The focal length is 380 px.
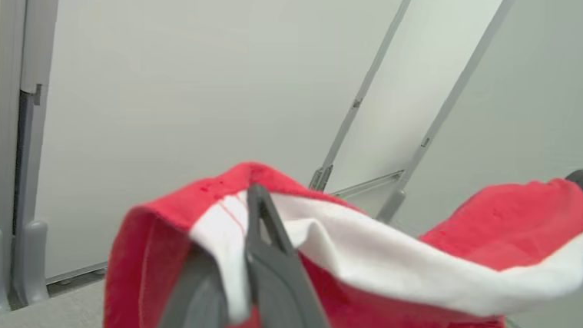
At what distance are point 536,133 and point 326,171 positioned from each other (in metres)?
0.626

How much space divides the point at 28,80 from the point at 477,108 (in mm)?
1200

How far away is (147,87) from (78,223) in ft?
0.963

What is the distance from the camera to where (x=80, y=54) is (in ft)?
1.710

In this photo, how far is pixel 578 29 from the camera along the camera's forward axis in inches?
40.84

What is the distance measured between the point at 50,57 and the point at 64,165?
18.7cm

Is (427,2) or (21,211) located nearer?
(21,211)

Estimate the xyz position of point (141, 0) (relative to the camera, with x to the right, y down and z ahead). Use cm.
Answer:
(-22.8, -25.1, 55.3)

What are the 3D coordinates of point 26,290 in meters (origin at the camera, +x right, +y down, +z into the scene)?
(-0.489, 0.236, 0.634)

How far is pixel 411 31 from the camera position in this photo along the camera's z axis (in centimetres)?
128.0

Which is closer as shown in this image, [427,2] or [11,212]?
[11,212]

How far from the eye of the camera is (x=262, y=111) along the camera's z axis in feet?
3.008

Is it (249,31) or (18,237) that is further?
(249,31)

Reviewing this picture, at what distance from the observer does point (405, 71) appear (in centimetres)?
141.9

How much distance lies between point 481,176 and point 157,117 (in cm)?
100.4

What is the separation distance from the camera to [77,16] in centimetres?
49.3

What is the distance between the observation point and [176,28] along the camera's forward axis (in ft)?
2.047

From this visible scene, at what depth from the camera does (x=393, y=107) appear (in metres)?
1.519

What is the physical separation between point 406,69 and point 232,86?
83.8 centimetres

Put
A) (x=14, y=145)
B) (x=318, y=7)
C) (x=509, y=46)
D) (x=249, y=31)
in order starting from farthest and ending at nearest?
(x=509, y=46) → (x=318, y=7) → (x=249, y=31) → (x=14, y=145)

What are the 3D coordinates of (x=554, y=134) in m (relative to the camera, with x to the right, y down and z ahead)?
(0.728, -0.081, 1.113)

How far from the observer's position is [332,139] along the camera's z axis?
1.282m

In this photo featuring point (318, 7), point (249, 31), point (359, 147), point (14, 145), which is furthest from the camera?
point (359, 147)
